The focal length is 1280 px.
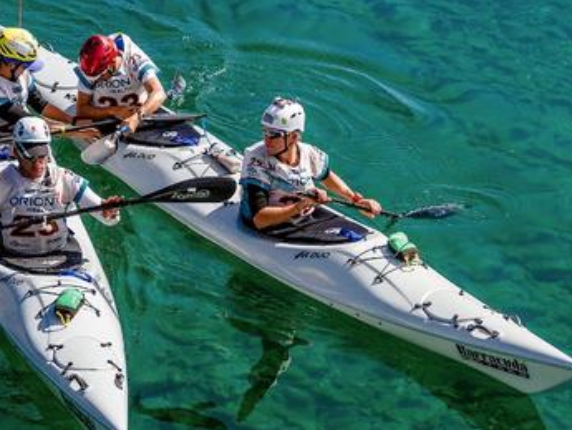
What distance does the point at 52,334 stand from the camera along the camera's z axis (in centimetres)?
1088

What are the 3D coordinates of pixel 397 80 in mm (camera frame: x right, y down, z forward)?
(1445, -1748, 16824)

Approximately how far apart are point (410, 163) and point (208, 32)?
12.5 ft

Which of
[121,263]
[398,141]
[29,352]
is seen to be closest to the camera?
[29,352]

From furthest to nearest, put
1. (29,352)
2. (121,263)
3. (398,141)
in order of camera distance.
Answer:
(398,141) > (121,263) > (29,352)

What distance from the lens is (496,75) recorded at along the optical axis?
1731 centimetres

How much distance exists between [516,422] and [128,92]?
574 cm

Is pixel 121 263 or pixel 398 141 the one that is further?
pixel 398 141

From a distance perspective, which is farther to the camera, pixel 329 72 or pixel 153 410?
pixel 329 72

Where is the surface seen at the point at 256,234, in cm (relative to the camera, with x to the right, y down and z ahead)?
(-30, 20, 1288)

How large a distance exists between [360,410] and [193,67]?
21.1ft

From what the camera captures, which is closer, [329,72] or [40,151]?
[40,151]

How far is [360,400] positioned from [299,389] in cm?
57

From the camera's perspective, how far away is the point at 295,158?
12579mm

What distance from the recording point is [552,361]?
11.2m

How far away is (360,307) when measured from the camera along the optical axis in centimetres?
1224

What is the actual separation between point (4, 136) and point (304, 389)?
4.31 meters

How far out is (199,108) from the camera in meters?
15.5

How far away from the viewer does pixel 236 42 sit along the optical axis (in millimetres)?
17163

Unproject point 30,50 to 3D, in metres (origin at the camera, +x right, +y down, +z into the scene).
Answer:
(-2.66, -1.71, 13.38)

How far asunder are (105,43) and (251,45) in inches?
135

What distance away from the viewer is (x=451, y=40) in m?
18.0

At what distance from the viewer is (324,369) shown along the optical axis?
12.0 meters
